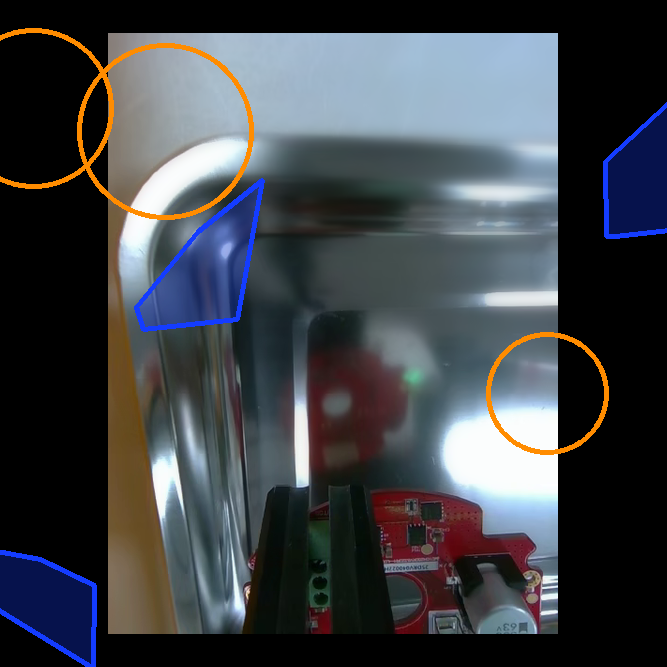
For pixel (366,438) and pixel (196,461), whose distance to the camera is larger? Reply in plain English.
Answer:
Seen from the camera, of pixel (366,438) and pixel (196,461) the further one is pixel (366,438).
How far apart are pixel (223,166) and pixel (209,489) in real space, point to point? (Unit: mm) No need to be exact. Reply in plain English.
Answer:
Pixel (223,166) and pixel (209,489) are 124 mm apart.
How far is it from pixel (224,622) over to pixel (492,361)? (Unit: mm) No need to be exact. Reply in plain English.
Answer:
From pixel (224,622) to pixel (492,361) it is 173 mm.
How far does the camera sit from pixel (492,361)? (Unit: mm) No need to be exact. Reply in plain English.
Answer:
The camera depth at pixel (492,361) is 161 mm.
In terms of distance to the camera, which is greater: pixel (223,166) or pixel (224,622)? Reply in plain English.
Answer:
Of pixel (223,166) and pixel (224,622), the one with the larger depth is pixel (224,622).
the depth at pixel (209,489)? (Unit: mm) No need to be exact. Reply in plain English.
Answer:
Pixel (209,489) is at a depth of 151 mm.
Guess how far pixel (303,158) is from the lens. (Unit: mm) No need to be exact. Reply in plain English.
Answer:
The z-distance from the camera to pixel (303,158) is 102 mm.
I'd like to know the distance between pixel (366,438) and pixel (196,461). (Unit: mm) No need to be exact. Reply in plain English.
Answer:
The distance separating pixel (366,438) and pixel (196,461) is roughly 73 mm.
